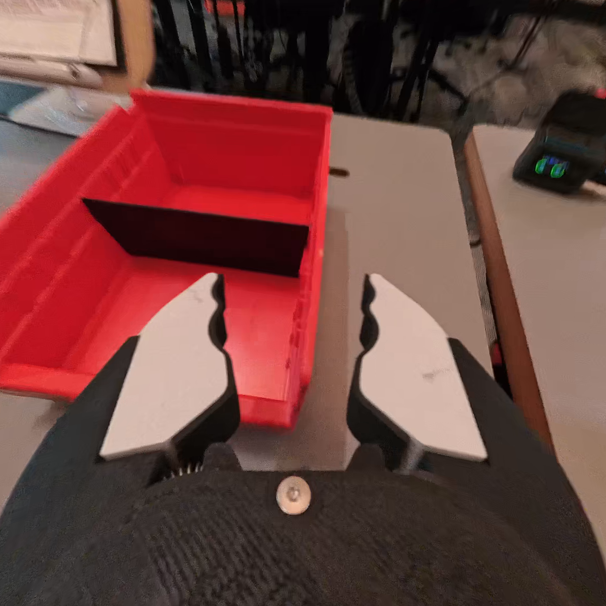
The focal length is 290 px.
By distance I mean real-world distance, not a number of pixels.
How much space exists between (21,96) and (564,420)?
0.835 meters

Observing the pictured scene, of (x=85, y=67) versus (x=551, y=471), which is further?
(x=85, y=67)

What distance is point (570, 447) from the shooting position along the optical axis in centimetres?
22.2

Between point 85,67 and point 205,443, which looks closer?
point 205,443

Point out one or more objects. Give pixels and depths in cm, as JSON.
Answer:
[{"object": "black divider", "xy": [194, 235], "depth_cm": 25.9}, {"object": "red bin", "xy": [23, 253], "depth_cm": 19.4}]

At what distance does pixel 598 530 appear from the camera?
0.197 metres

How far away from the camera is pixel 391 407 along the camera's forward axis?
2.79 inches

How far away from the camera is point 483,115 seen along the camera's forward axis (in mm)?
2024

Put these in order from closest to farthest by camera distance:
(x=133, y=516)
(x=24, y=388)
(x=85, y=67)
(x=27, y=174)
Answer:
1. (x=133, y=516)
2. (x=24, y=388)
3. (x=85, y=67)
4. (x=27, y=174)

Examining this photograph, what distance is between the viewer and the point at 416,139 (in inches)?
18.37

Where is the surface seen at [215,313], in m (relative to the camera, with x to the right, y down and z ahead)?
(-0.030, 0.003, 0.098)

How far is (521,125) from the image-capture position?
6.538 feet

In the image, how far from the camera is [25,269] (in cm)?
19.6

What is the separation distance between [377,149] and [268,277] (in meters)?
0.299

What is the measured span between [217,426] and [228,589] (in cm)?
3.3

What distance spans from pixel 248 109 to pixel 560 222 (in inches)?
15.20

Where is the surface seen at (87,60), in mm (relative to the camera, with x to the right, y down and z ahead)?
(-236, -265, 298)

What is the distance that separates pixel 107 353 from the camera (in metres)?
0.245
